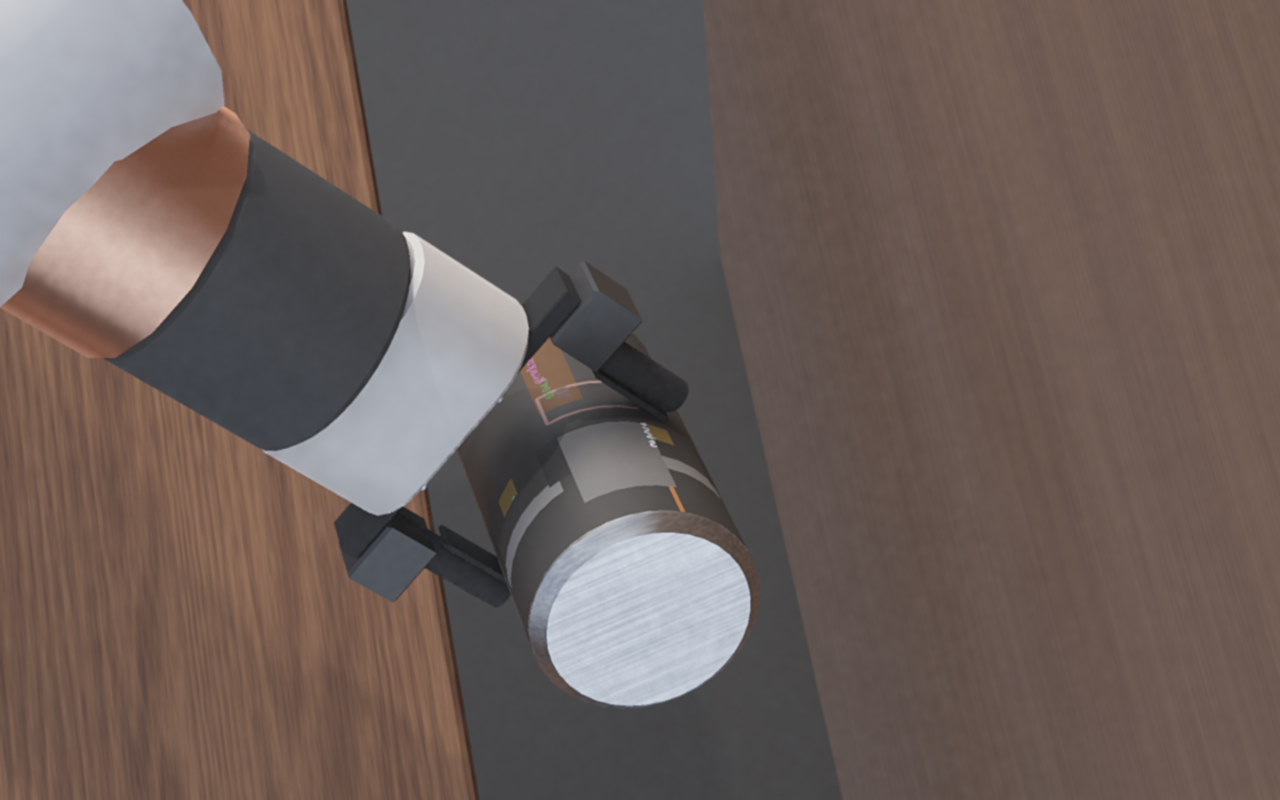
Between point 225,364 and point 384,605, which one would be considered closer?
point 225,364

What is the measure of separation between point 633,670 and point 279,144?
0.337 metres

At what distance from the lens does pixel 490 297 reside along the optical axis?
79.5cm

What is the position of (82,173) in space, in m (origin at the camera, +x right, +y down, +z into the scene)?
(-0.137, -0.056, 0.711)

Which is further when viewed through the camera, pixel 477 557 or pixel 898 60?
pixel 898 60

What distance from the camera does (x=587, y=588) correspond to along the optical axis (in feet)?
2.574

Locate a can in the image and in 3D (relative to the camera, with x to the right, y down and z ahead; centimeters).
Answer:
(609, 537), at (-0.8, 3.7, 77.9)

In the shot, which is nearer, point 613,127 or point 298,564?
point 298,564

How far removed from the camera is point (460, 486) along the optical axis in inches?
79.64

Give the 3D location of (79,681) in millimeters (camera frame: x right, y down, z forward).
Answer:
(-189, 95, 975)

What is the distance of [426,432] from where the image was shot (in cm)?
79.3

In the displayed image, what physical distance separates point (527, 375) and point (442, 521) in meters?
1.172

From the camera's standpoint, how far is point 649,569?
0.786m

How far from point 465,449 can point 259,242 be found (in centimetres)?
14.0

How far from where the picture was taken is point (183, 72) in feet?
2.357

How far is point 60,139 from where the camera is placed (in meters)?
0.700

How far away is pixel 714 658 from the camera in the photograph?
808mm

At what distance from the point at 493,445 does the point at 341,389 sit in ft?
0.285
